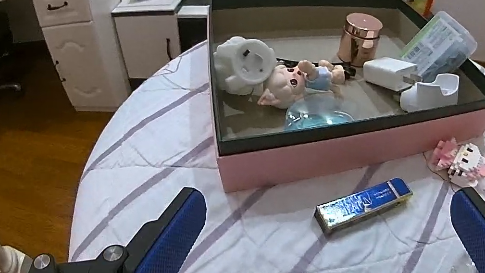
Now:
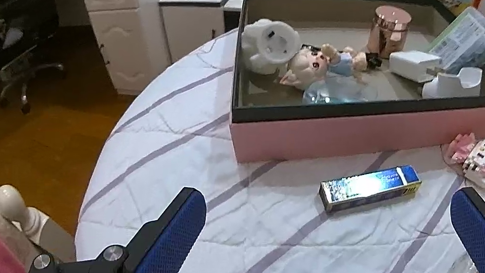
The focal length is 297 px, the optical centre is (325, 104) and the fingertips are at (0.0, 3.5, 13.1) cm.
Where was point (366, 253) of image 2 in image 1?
[370, 270]
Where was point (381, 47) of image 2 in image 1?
[353, 55]
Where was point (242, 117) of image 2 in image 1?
[229, 150]
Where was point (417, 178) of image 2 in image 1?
[409, 189]
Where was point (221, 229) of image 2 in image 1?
[223, 268]
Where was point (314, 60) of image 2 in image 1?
[291, 77]
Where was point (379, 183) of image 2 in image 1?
[373, 200]
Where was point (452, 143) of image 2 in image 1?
[435, 150]
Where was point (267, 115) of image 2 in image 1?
[254, 144]
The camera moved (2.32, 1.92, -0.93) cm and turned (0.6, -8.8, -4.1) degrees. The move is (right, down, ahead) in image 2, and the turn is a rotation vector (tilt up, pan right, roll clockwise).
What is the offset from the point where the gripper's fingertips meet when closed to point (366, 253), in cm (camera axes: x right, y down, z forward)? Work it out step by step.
Match in image 1: (370, 270)
Lens distortion: significant, but it mostly cancels in the depth
With the camera's turn undone = (370, 270) rotated by (-0.6, 8.8, 4.1) degrees = (406, 284)
Disparity in x = 406 - 366 = 40 px
Pixels from centre = 406 - 325 = 81 px
Depth = (focal length · move right - pixels from centre · move ahead) / disparity = (297 · 2.32 - 81 · (-0.93)) / 40 = (689.04 - (-75.33)) / 40 = 764.37 / 40 = 19.1 cm
Right of the camera ≈ 2.9 cm
Down from the camera ≈ 10.6 cm
Offset = (right, down, depth) - fingertips = (2.9, 10.6, 19.1) - (0.0, 3.5, 13.1) = (2.9, 7.1, 6.0) cm
Between the fingers? no
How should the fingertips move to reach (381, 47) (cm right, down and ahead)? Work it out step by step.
Match in image 1: (353, 55)
Lens distortion: small
With the camera's turn undone = (353, 55) rotated by (-0.6, 8.8, 4.1) degrees = (403, 61)
Disparity in x = 403 - 381 = 22 px
Pixels from centre = 403 - 325 = 78 px
Depth = (focal length · move right - pixels from centre · move ahead) / disparity = (297 · 2.32 - 78 · (-0.93)) / 22 = (689.04 - (-72.54)) / 22 = 761.58 / 22 = 34.6 cm
Right of the camera ≈ 6.7 cm
Down from the camera ≈ -6.8 cm
Offset = (right, down, depth) - fingertips = (6.7, -6.8, 34.6) - (0.0, 3.5, 13.1) = (6.7, -10.3, 21.5) cm
Between the fingers? no
